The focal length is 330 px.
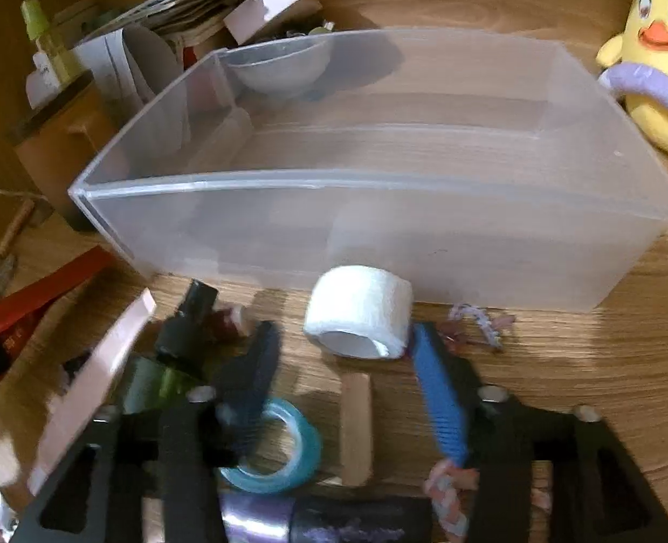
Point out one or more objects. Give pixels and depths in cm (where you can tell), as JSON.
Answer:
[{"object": "empty clear plastic bin", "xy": [378, 192]}, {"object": "white tape roll", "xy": [359, 311], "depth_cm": 10.8}, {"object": "wooden stick", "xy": [355, 421], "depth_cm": 10.1}, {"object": "blue tape ring", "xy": [275, 451]}]

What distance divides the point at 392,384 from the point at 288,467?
5.3 centimetres

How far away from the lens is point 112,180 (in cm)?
14.3

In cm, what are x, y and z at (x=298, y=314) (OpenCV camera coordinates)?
(-1.7, 2.0, 15.5)

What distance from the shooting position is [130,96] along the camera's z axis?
208mm

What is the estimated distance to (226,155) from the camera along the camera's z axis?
0.762 feet

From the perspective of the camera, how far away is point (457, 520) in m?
0.073

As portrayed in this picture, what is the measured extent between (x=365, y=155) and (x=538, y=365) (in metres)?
0.165

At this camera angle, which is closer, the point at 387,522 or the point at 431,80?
the point at 387,522

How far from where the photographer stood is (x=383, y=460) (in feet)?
0.365

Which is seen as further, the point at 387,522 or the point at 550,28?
the point at 550,28

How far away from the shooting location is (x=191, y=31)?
0.698ft

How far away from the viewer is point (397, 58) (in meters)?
0.186

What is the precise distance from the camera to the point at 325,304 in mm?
115

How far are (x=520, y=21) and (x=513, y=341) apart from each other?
30.9 cm

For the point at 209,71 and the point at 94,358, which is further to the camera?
the point at 209,71

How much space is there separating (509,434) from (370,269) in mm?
75

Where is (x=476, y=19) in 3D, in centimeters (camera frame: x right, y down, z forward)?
(13.9, -24.5, 23.5)
